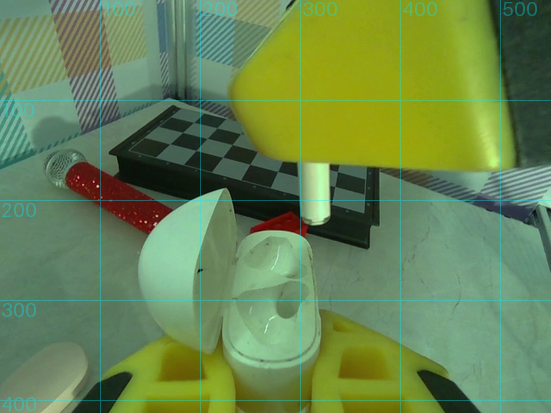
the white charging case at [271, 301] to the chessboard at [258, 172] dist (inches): 15.3
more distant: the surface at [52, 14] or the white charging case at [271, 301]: surface at [52, 14]
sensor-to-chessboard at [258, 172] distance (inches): 17.9
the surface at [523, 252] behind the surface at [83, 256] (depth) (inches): 4.4
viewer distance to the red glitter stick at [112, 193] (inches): 15.3
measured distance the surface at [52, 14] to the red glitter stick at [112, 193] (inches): 11.5
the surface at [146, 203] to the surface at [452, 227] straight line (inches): 16.5
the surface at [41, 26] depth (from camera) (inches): 18.1
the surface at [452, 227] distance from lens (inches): 19.3
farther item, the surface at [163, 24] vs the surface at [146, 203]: surface at [163, 24]
